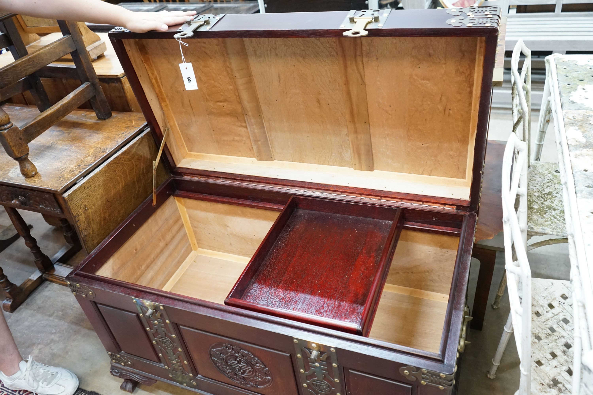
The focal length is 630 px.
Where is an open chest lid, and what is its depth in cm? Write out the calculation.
Pixel: (326, 101)
Edge pixels: (133, 89), (486, 110)
Apparent size = √((486 − 133)² + (110 − 89)²) = 354 px
Real size ≈ 90.7 cm
Distance from the camera = focal length × real size / apparent size = 630 × 90.7 / 354 = 161.4 cm
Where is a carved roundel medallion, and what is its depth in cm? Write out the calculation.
Pixel: (240, 365)
Edge pixels: (210, 347), (271, 383)
Apparent size = √((271 − 210)² + (383 − 347)²) = 71 px
Real size ≈ 17.3 cm
Distance from the camera = focal length × real size / apparent size = 630 × 17.3 / 71 = 153.5 cm
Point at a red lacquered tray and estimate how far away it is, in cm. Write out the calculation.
Pixel: (322, 263)
Edge pixels: (228, 304), (402, 224)
Apparent size = √((402 − 228)² + (304 − 224)²) = 192 px
Real size ≈ 50.1 cm
Distance from the camera = focal length × real size / apparent size = 630 × 50.1 / 192 = 164.4 cm
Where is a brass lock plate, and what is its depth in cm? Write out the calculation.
Pixel: (198, 24)
Edge pixels: (173, 36), (225, 13)
Apparent size = √((225 − 173)² + (36 − 13)²) = 57 px
Real size ≈ 13.8 cm
Distance from the camera = focal length × real size / apparent size = 630 × 13.8 / 57 = 152.5 cm
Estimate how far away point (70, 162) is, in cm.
174.3
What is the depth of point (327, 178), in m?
1.75
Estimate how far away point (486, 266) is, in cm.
163.8
